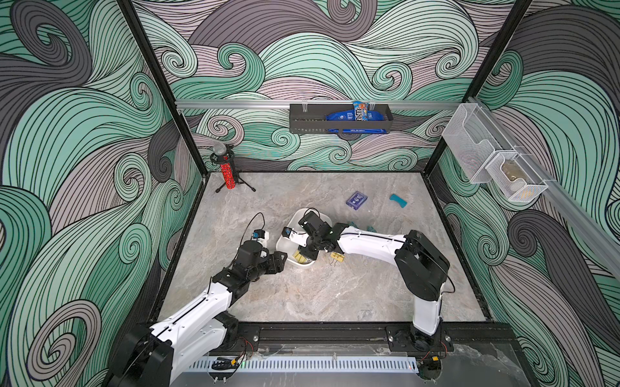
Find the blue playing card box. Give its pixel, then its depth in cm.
(355, 201), 109.0 cm
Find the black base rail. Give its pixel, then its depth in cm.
(392, 339), 74.1 cm
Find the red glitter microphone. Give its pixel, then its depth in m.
(229, 179), 1.042 m
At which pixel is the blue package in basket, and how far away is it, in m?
(361, 112), 0.918 m
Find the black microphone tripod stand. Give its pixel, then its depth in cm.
(227, 158), 95.5 cm
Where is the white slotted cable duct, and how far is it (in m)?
(395, 365), 0.711 m
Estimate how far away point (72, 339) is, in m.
0.566
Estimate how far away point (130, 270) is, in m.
0.752
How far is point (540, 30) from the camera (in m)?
0.686
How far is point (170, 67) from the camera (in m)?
0.875
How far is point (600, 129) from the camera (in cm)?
54.2
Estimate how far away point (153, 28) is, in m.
0.778
